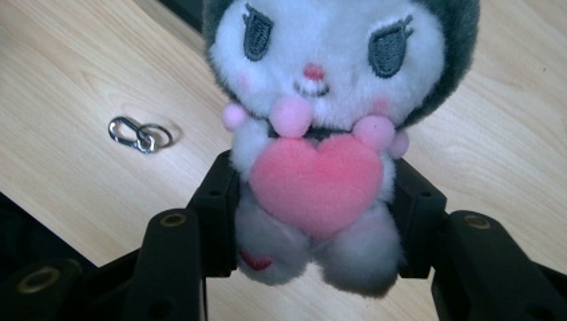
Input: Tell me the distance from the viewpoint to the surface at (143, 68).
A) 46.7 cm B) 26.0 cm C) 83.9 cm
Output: B) 26.0 cm
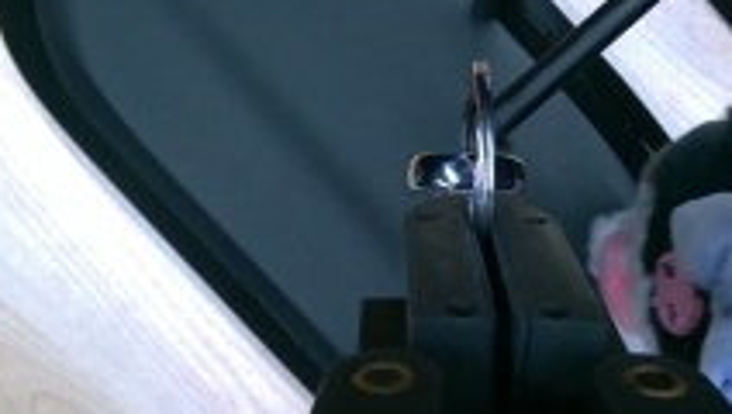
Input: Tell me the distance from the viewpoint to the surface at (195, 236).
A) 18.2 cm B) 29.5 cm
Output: B) 29.5 cm
